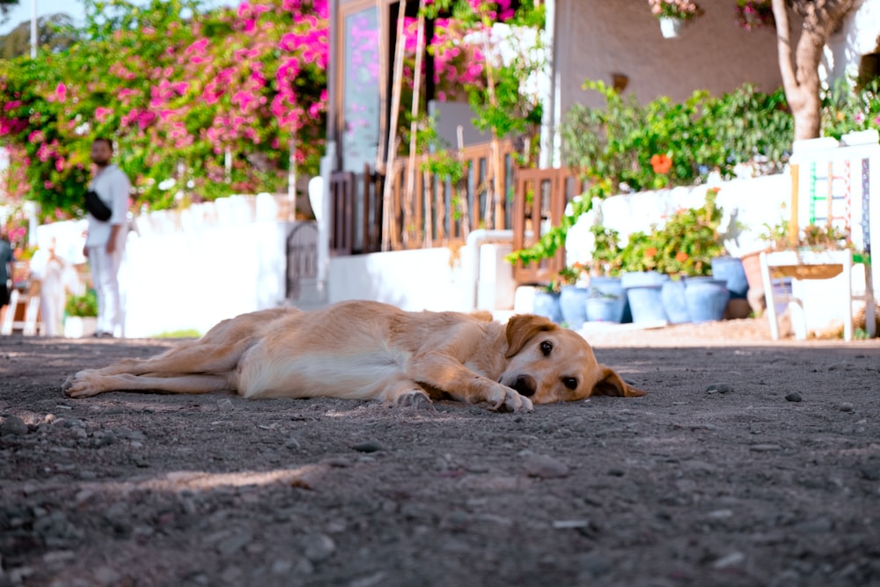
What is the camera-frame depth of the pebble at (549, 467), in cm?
244.7
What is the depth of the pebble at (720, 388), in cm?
442.2
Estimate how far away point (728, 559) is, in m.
1.735
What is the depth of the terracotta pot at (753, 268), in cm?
903.9
